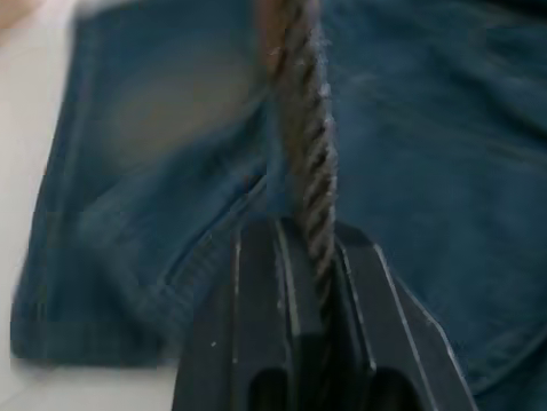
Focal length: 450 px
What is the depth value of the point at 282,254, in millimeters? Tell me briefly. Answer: The point at 282,254 has a depth from the camera of 71 millimeters.
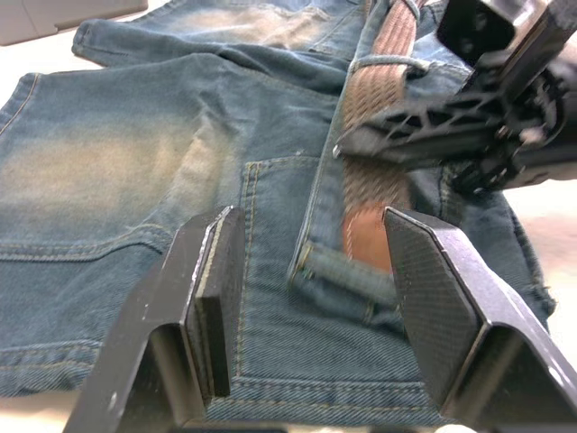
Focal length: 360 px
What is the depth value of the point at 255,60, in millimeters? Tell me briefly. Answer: The point at 255,60 has a depth from the camera of 298 millimeters.
